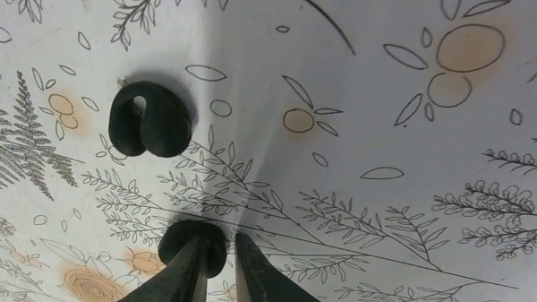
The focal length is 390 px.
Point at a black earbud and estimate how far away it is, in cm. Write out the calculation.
Pixel: (154, 130)
Edges: (149, 151), (152, 83)
Apparent span = sqrt((152 - 149)^2 + (151 - 83)^2) = 68 px
Actual span ≈ 1.9 cm
Depth = focal length * actual span / apparent span = 390 * 1.9 / 68 = 10.9 cm
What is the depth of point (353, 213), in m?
0.12
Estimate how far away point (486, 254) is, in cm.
12.1
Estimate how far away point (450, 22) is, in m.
0.08
